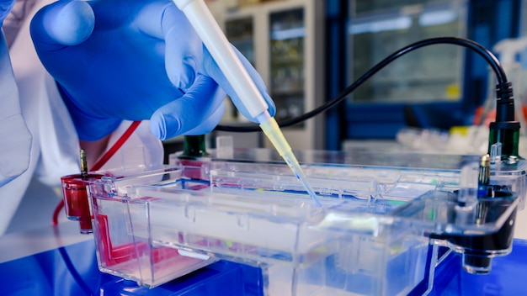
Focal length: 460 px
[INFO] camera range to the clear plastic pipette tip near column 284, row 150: 200 millimeters
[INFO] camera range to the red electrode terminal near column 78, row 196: 230 millimeters
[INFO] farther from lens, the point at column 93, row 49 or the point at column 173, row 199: the point at column 93, row 49
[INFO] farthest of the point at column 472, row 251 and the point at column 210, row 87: the point at column 210, row 87
